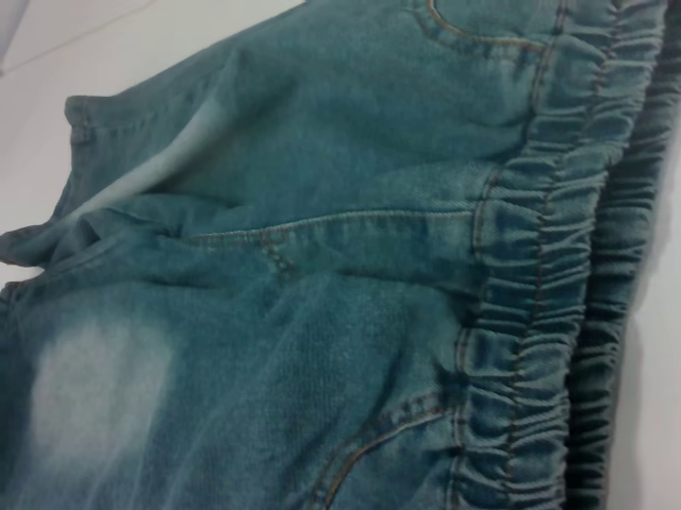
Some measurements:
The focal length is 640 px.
Of point [221, 29] and point [383, 153], the more distant from the viewpoint is point [221, 29].
Point [455, 240] sits 0.271 metres from the camera.
The picture puts the gathered waistband near [553, 266] at a depth of 0.241 metres.
The camera sees point [345, 266] at a depth of 0.314 metres.
Point [295, 189] is more remote from the camera than point [516, 268] by 0.107 metres.
